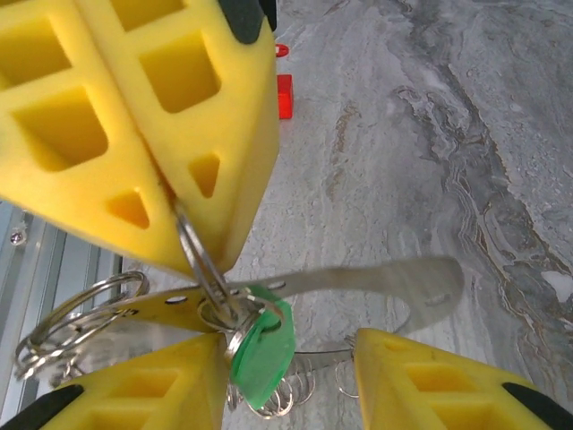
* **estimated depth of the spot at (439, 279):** 9 in.
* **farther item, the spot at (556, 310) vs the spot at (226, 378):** The spot at (556, 310).
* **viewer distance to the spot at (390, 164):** 12 in.
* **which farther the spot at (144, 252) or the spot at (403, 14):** The spot at (403, 14).
